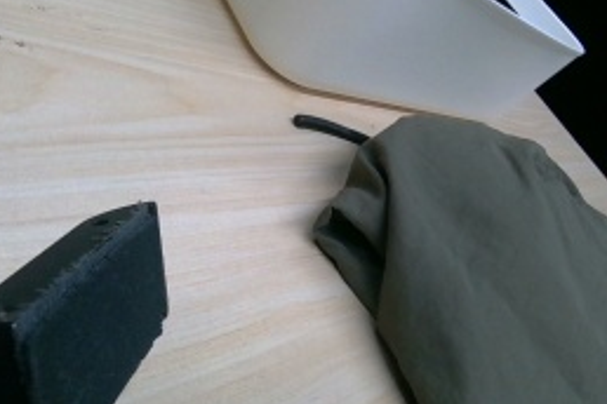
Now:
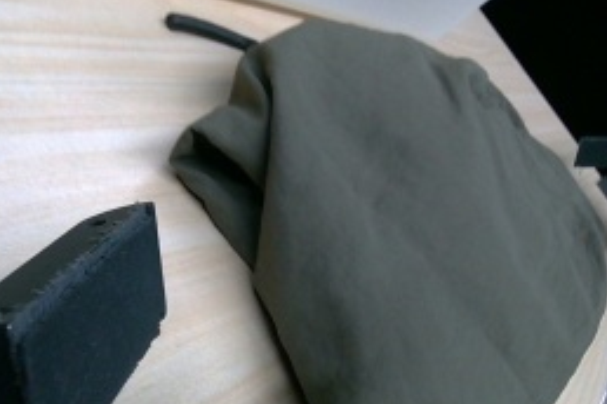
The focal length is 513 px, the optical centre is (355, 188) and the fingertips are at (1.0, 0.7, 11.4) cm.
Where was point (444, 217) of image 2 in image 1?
[522, 274]
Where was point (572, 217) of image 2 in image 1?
out of view
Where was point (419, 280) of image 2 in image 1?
[507, 325]
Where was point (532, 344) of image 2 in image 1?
[601, 384]
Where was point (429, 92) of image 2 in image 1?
[502, 172]
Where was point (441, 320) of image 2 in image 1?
[525, 358]
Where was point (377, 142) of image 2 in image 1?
[466, 214]
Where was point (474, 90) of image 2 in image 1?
[537, 167]
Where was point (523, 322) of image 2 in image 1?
[592, 365]
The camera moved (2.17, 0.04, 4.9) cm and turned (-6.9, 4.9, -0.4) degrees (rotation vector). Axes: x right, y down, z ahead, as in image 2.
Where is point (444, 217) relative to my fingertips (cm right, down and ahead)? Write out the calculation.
In image 1: (522, 274)
Lens distortion: small
Corrected for the turn = (522, 274) rotated by (6.9, -4.9, 0.4) degrees = (472, 211)
Disparity in x = 472 - 444 = 28 px
Pixels from centre = 472 - 355 = 117 px
Depth = (focal length × move right - pixels from centre × move ahead) / disparity = (513 × 2.17 - 117 × 4.9) / 28 = (1113.21 - 573.3) / 28 = 539.91 / 28 = 19.3 cm
Right of the camera = (x - centre x) × depth / focal length = (444 - 355) × 19.3 / 513 = 3.3 cm
Down from the camera = (y - centre y) × depth / focal length = (217 - 188) × 19.3 / 513 = 1.1 cm
Offset = (right, down, depth) - fingertips = (3.3, 1.1, 19.3) - (1.0, 0.7, 11.4) = (2.3, 0.4, 7.9) cm
Is that point where the fingertips would close? no
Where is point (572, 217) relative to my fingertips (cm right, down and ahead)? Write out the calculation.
In image 1: out of view, so can't triangulate
Estimated depth ≈ 27.6 cm
Right of the camera = (x - centre x) × depth / focal length = (572 - 355) × 27.6 / 513 = 11.7 cm
Down from the camera = (y - centre y) × depth / focal length = (217 - 188) × 27.6 / 513 = 1.6 cm
Offset = (right, down, depth) - fingertips = (11.7, 1.6, 27.6) - (1.0, 0.7, 11.4) = (10.7, 0.9, 16.2) cm
Is that point where the fingertips would close? no
